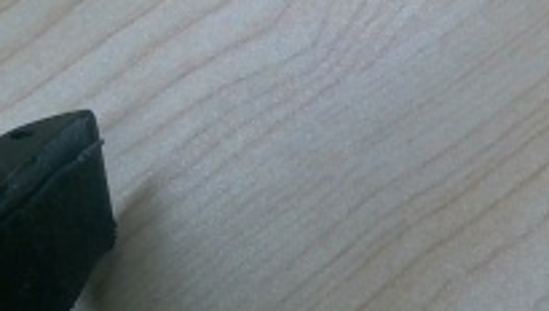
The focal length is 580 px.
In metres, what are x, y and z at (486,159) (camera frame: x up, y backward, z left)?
(-0.001, -0.100, -0.038)

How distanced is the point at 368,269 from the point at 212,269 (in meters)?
0.026

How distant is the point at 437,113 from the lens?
0.104 m

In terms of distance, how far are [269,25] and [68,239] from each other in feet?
0.187

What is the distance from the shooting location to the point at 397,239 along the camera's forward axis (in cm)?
9.7

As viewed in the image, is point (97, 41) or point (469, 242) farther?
point (97, 41)

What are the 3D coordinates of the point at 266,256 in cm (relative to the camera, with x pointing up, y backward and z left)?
(-1.7, -9.9, 0.1)

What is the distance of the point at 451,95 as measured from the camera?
0.105 metres

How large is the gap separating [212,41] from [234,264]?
4.4 cm

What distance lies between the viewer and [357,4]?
0.115 metres

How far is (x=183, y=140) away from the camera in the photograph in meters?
0.108

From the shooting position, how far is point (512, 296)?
0.091 meters

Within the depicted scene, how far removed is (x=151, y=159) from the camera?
0.354 feet

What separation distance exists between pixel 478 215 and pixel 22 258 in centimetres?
6.8

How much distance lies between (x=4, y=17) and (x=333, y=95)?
68 millimetres

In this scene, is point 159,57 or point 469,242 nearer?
point 469,242

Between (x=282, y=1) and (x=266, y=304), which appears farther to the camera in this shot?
(x=282, y=1)

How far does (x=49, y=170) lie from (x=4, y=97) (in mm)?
46

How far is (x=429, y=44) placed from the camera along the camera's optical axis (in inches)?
4.31

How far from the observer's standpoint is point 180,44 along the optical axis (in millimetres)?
116

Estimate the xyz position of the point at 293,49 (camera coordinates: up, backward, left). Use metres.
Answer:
(0.020, -0.113, -0.004)
